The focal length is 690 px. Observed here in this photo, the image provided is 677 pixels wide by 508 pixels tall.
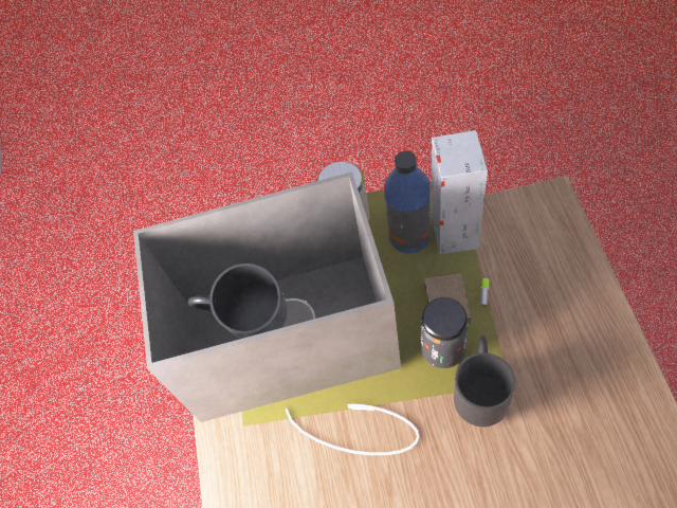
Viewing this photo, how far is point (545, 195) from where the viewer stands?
3.674 feet

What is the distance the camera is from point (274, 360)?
872mm

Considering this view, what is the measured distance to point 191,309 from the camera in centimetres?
108.7

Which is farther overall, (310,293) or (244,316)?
(310,293)

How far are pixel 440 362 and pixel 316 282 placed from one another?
9.34 inches

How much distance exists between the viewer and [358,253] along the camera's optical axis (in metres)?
1.085

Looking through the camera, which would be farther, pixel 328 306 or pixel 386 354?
pixel 328 306

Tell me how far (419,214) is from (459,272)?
0.128 m

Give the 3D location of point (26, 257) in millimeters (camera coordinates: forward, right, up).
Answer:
(2095, -954, -11)

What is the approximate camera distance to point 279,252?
3.373 feet

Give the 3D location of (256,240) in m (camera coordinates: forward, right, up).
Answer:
(0.987, -0.118, 0.019)

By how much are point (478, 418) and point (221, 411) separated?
1.169ft

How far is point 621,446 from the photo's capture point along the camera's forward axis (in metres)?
0.915

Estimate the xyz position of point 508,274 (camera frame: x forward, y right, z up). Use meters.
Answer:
(1.058, 0.258, -0.031)

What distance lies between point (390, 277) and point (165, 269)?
1.123 feet

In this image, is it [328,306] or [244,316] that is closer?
[244,316]

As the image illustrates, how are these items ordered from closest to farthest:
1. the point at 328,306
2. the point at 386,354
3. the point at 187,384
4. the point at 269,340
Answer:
the point at 269,340, the point at 187,384, the point at 386,354, the point at 328,306

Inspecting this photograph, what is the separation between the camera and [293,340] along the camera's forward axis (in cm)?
83.6

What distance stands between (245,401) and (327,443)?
128mm

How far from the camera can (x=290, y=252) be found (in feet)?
3.396

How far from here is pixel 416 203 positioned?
38.49 inches

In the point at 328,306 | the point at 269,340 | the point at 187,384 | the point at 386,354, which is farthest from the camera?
the point at 328,306

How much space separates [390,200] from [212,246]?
261mm
